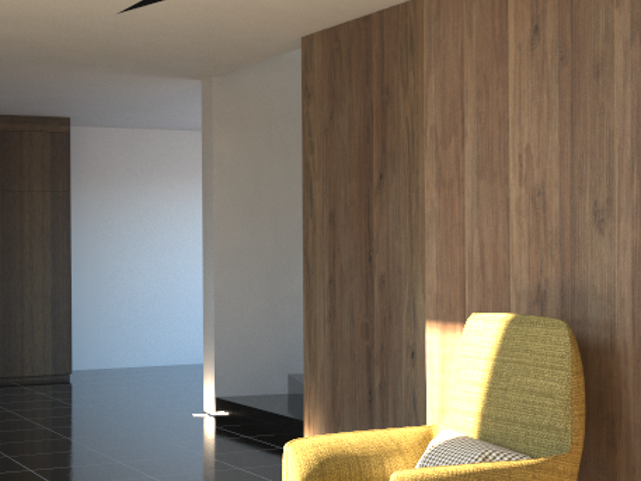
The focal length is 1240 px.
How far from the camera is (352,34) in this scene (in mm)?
7435

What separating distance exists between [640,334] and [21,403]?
7671mm

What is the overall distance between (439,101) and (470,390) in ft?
4.36

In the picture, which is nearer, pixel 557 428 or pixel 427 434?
pixel 557 428

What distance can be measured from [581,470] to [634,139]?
1.17 m

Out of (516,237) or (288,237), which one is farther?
(288,237)

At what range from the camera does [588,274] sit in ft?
14.2

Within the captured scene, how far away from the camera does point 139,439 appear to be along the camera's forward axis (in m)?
8.66

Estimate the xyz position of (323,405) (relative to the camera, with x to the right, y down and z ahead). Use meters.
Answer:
(0.02, 1.04, 7.79)

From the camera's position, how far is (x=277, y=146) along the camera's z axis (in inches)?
395

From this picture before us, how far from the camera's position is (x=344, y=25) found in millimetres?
7529

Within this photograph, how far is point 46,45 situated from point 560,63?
470 centimetres

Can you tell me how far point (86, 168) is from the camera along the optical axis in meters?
13.7

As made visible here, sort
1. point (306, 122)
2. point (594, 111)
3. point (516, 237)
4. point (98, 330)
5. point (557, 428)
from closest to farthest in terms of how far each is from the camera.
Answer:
1. point (557, 428)
2. point (594, 111)
3. point (516, 237)
4. point (306, 122)
5. point (98, 330)

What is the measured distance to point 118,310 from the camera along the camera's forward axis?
13.9m

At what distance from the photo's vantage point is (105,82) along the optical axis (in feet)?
33.1

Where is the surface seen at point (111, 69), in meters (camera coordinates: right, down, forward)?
(-1.58, -1.29, 9.38)

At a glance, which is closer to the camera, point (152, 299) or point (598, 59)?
point (598, 59)

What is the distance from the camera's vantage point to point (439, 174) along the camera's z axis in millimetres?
5145

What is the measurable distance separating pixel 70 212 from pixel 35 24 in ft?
17.8

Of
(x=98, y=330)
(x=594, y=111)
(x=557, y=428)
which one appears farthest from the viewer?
(x=98, y=330)

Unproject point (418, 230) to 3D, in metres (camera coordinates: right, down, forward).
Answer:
(0.53, -0.05, 6.80)

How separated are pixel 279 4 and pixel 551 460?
3779 mm
